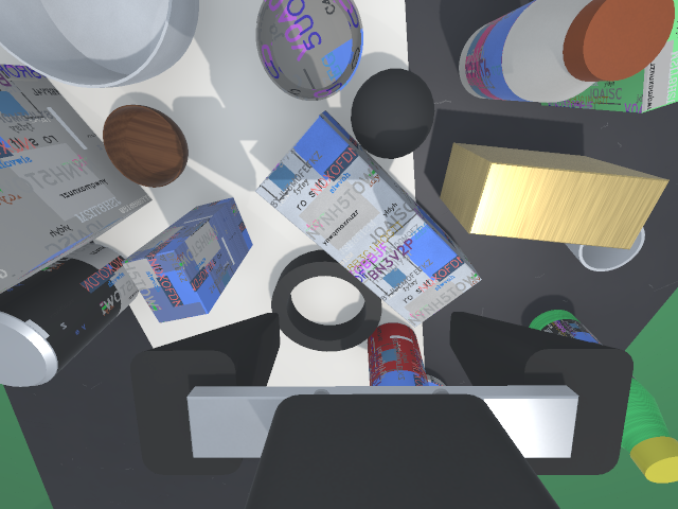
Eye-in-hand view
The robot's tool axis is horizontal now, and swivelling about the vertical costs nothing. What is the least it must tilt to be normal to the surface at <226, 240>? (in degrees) 0
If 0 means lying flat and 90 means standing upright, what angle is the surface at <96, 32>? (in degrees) 0
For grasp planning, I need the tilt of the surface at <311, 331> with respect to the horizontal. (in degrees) 89
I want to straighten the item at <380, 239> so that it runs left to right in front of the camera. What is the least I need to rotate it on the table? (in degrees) 43
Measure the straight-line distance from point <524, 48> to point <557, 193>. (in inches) 3.4
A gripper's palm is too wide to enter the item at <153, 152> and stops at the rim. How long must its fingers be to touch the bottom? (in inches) 0.7
